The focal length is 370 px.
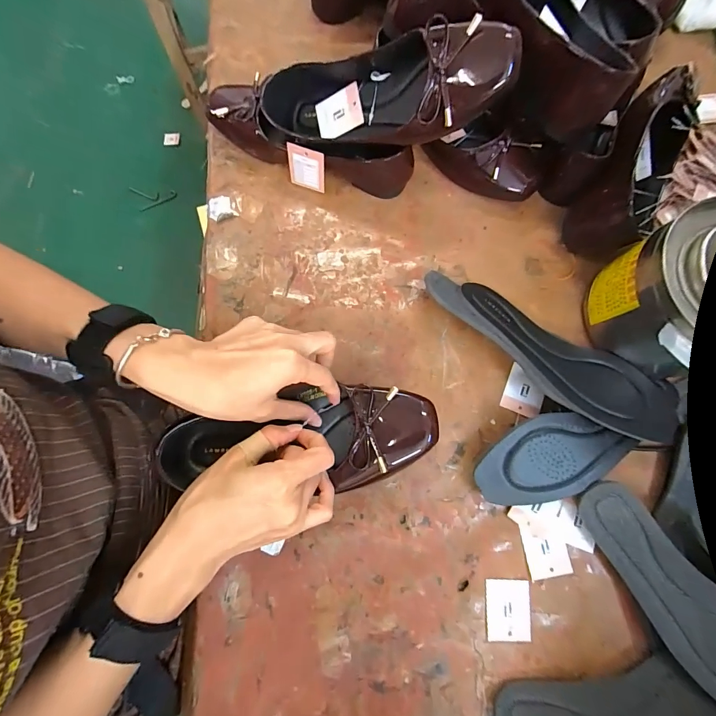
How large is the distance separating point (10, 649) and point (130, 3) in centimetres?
201.9

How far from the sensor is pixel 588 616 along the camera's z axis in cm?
34.3

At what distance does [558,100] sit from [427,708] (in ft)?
1.851

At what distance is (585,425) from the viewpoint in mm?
347

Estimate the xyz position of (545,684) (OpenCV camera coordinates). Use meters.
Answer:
(0.166, 0.290, 0.330)

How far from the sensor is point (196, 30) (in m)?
1.171

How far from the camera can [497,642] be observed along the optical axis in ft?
1.108

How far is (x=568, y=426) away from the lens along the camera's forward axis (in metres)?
0.348

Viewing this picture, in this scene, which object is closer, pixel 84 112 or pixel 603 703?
pixel 603 703

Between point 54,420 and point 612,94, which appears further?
point 612,94

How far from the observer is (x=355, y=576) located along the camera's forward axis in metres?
0.347

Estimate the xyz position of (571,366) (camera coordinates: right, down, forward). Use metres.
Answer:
(0.209, 0.009, 0.364)

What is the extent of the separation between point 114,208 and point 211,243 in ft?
3.442

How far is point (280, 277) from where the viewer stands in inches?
15.89

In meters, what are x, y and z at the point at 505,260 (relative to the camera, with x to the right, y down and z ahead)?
(0.164, -0.108, 0.415)

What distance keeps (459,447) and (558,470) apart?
9.0 cm

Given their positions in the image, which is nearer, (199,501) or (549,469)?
(199,501)

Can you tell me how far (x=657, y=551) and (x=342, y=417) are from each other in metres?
0.304

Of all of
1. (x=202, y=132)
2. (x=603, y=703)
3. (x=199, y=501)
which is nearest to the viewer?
(x=199, y=501)

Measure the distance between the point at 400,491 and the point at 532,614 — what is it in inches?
6.40

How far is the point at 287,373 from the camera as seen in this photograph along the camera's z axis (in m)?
0.280

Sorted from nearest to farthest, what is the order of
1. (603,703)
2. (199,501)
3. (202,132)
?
(199,501)
(603,703)
(202,132)

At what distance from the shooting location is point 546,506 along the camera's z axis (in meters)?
0.362
